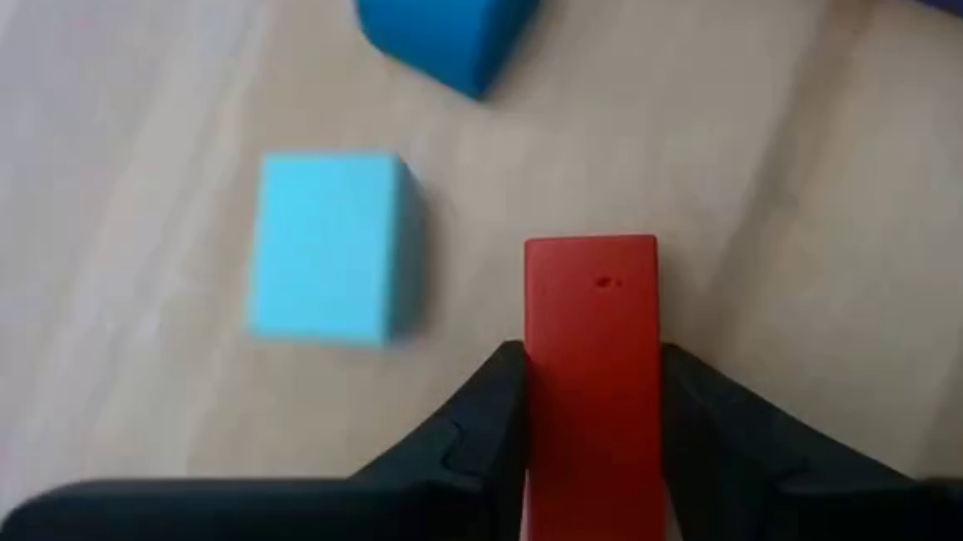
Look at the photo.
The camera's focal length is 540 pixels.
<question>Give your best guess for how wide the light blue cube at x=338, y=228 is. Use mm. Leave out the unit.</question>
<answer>30</answer>
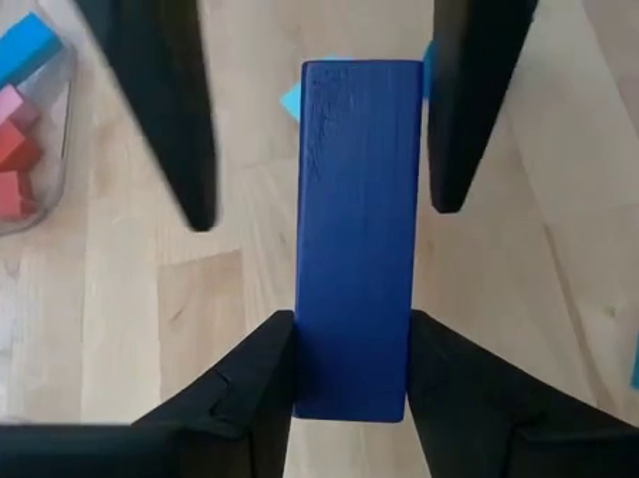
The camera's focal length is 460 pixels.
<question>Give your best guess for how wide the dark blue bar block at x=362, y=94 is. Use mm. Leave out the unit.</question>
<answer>23</answer>
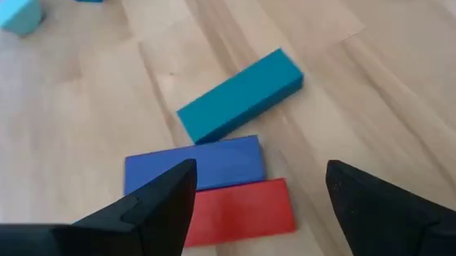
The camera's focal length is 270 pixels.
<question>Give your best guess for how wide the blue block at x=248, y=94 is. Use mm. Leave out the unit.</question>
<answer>26</answer>
